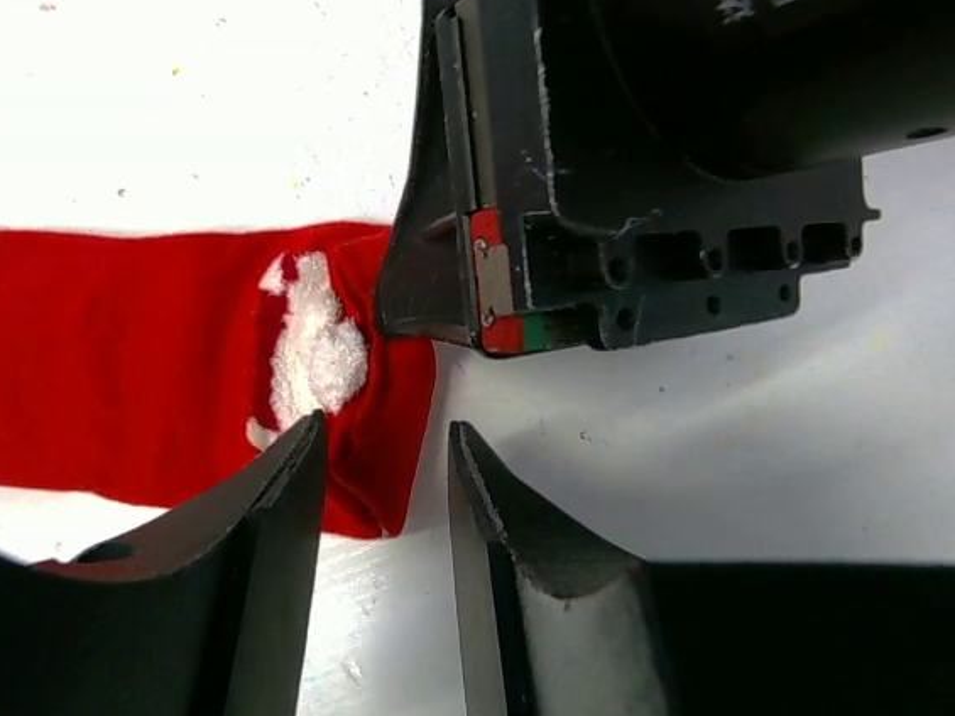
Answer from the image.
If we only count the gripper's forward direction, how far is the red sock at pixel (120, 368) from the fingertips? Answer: 3.7 cm along the approach axis.
